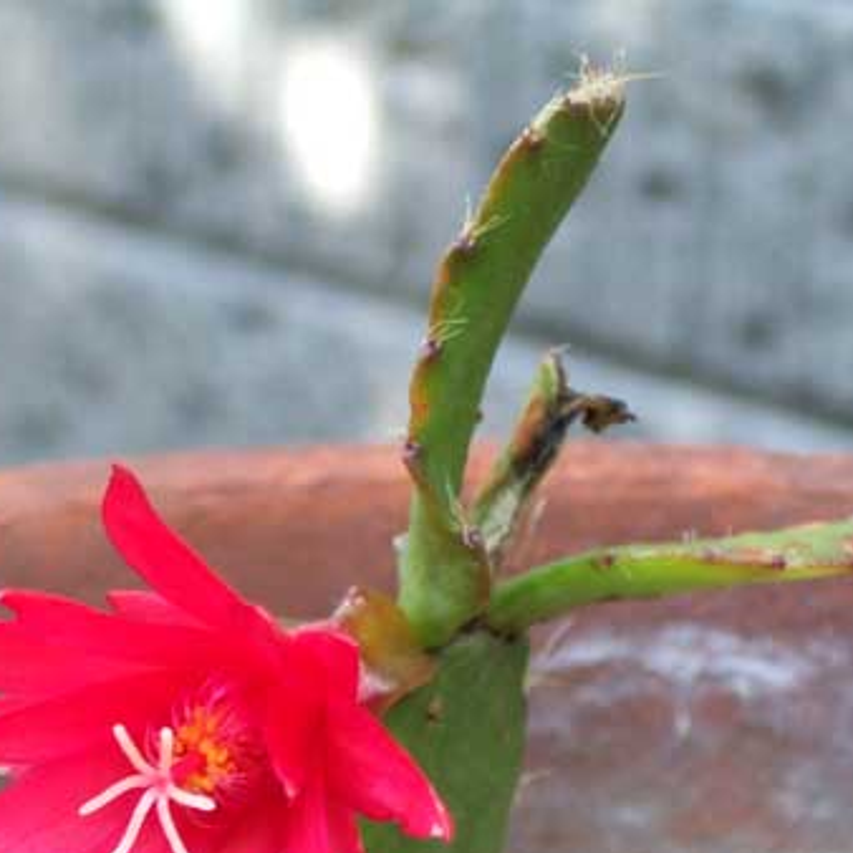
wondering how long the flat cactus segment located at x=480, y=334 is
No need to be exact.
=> about 4 centimetres
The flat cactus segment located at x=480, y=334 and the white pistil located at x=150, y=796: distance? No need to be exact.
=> about 4 centimetres
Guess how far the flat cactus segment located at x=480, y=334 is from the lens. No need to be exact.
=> about 32 centimetres
